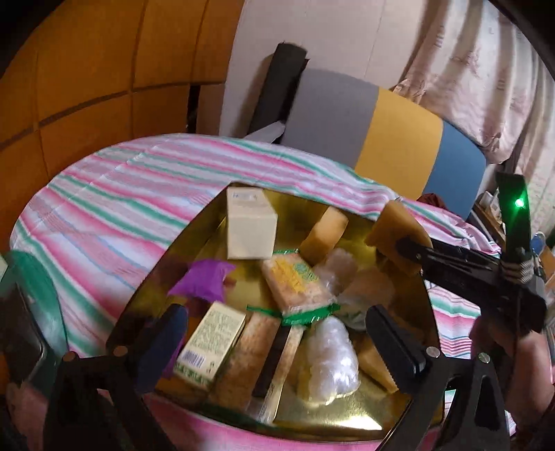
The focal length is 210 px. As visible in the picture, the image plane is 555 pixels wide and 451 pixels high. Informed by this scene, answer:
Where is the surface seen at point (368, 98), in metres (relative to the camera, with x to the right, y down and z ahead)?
(0.430, -0.671, 0.755)

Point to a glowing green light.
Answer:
(519,203)

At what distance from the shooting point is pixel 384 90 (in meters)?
0.723

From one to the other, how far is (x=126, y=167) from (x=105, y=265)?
297 mm

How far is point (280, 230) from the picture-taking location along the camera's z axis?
310mm

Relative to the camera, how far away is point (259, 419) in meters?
0.109

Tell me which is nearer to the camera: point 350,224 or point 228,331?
point 228,331

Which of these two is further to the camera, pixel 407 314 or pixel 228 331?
pixel 407 314

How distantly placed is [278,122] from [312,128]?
16.7cm

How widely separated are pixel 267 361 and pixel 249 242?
121mm

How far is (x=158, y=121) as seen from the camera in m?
0.699

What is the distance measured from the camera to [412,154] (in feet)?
2.608

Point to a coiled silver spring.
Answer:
(520, 269)

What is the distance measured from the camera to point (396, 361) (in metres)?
0.069

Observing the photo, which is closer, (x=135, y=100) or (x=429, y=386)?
(x=429, y=386)

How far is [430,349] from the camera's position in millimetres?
61

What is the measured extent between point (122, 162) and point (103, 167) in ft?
0.176

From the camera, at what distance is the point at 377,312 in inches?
3.66

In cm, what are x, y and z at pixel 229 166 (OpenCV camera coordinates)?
(-10.1, -16.7, 43.6)
